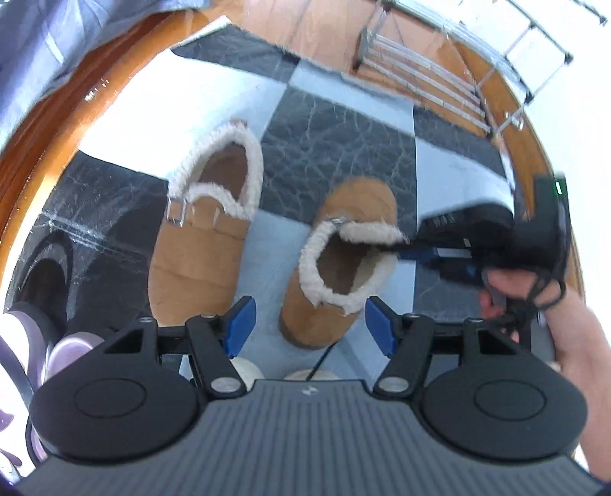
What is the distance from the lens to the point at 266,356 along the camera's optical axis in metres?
0.294

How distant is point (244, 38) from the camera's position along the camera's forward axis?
497 mm

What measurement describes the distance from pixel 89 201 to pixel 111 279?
0.114 meters

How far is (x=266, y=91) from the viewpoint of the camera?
44.2 centimetres

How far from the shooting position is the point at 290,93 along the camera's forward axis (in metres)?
0.458

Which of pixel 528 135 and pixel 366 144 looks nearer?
pixel 366 144

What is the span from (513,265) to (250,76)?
1.610 feet

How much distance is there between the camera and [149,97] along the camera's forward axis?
0.371m

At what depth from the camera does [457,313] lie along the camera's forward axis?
1.274 feet

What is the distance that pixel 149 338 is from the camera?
7.8 centimetres

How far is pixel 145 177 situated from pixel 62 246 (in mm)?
146

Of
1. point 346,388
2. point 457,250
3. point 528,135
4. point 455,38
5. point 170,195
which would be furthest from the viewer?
point 528,135

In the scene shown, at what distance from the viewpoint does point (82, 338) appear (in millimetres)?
192

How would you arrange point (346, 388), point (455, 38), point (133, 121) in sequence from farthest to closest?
1. point (455, 38)
2. point (133, 121)
3. point (346, 388)

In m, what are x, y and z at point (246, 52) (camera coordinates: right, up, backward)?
(-0.124, 0.379, -0.476)

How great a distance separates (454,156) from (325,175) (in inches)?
12.44

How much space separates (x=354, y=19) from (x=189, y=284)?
92.1 cm

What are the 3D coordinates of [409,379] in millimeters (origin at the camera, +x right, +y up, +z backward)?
(25, -34, -62)

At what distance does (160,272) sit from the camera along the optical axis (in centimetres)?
24.9

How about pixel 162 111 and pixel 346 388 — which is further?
pixel 162 111

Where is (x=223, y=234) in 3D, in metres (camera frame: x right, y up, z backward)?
(-0.079, 0.006, -0.260)

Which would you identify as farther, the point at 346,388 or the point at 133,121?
the point at 133,121

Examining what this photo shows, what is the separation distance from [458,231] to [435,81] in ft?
2.150
